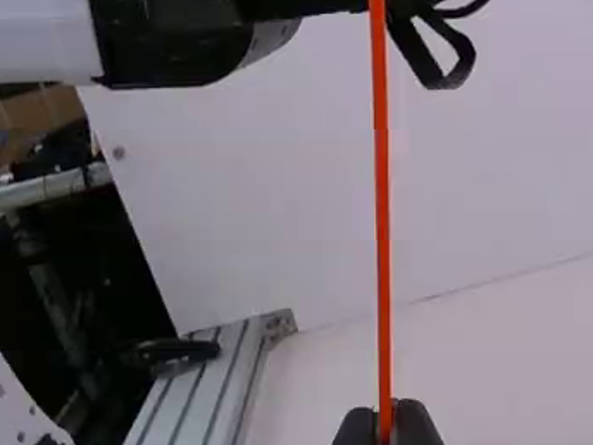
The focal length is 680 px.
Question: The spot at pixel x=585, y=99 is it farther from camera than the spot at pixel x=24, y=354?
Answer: No.

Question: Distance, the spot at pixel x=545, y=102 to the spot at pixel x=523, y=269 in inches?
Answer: 8.7

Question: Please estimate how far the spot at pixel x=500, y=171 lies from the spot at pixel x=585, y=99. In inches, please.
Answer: 5.3

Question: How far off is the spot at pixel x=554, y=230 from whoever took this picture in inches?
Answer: 33.0

